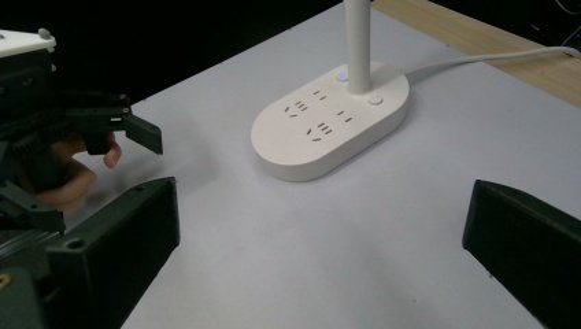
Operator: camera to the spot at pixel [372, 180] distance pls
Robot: About 0.283 metres from the camera.
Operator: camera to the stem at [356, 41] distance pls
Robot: About 0.266 metres from the camera.
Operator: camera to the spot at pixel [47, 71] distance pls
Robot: About 0.230 metres from the camera.
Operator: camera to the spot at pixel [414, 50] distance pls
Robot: About 0.388 metres from the camera.
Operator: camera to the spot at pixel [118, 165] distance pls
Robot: About 0.376 metres from the camera.
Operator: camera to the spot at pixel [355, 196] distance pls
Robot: About 0.276 metres from the camera.
